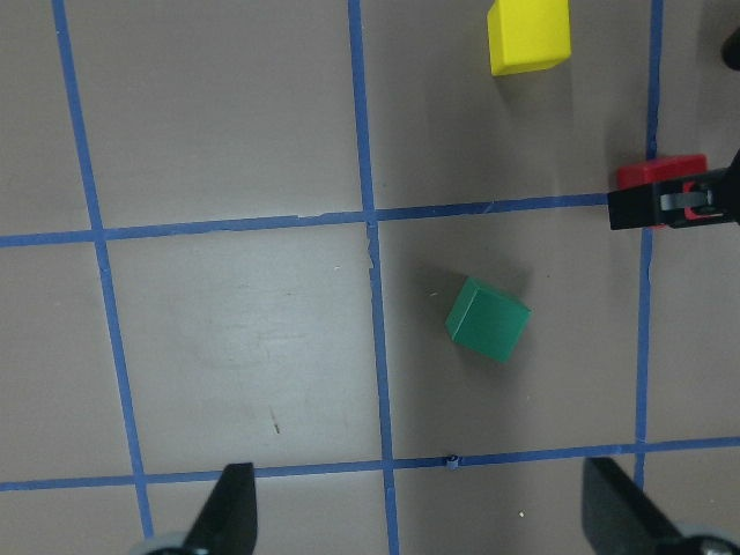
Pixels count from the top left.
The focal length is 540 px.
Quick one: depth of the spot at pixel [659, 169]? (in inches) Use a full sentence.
The spot at pixel [659, 169] lies at roughly 16.1 inches from the camera.
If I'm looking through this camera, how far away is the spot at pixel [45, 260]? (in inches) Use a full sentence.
The photo places the spot at pixel [45, 260] at a depth of 18.6 inches.
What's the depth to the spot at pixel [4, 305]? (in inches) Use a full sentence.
From the viewpoint of this photo, the spot at pixel [4, 305] is 19.0 inches away.
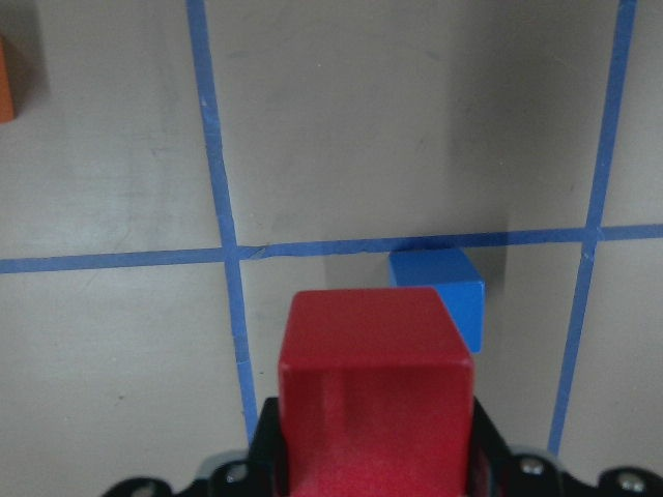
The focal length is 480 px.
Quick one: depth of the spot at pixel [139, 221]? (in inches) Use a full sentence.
The spot at pixel [139, 221] lies at roughly 11.9 inches from the camera.
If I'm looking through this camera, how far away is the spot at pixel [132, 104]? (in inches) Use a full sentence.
The photo places the spot at pixel [132, 104] at a depth of 10.8 inches.
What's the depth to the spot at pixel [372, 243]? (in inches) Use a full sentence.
From the viewpoint of this photo, the spot at pixel [372, 243] is 12.3 inches away.
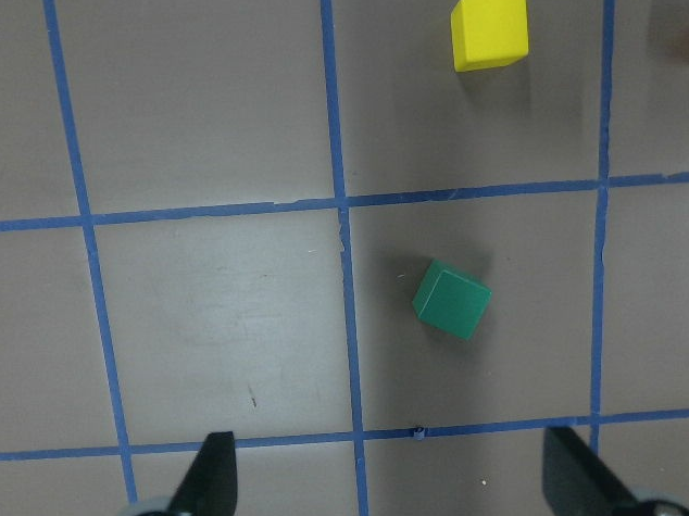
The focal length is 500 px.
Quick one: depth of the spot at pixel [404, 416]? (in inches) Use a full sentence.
The spot at pixel [404, 416] lies at roughly 20.0 inches from the camera.
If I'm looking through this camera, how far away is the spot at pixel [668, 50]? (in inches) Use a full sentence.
The photo places the spot at pixel [668, 50] at a depth of 17.3 inches.
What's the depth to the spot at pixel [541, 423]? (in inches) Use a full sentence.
From the viewpoint of this photo, the spot at pixel [541, 423] is 20.1 inches away.
